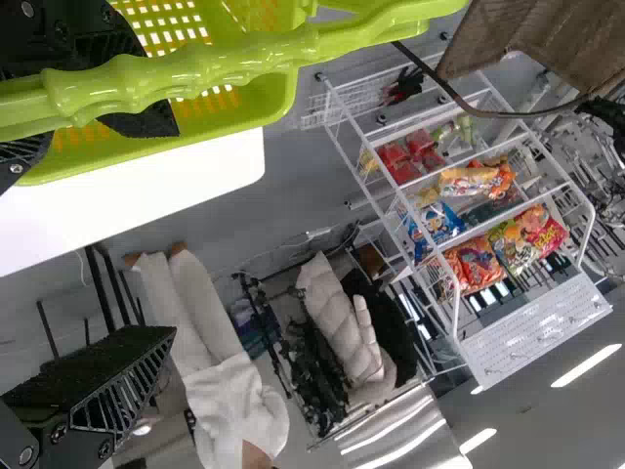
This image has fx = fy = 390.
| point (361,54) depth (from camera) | 5.6 feet |
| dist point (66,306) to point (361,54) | 7.6 feet |
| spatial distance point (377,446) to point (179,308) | 7.5 feet |
